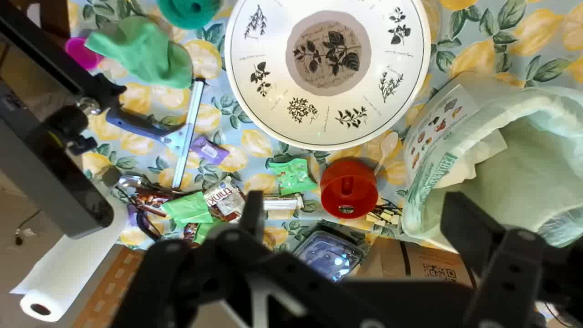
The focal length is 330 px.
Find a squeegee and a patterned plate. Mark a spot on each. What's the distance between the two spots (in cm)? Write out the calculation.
Squeegee: at (189, 132), depth: about 73.0 cm
Patterned plate: at (273, 105), depth: about 64.7 cm
Difference in the image plane: about 19.3 cm
Depth difference = 73.0 - 64.7 = 8.3 cm
Total distance = sqrt(difference in the image plane^2 + depth difference^2) = sqrt(19.3^2 + 8.3^2) = 21.0 cm
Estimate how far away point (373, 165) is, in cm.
73.5
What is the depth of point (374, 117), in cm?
62.6
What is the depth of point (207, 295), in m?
0.114
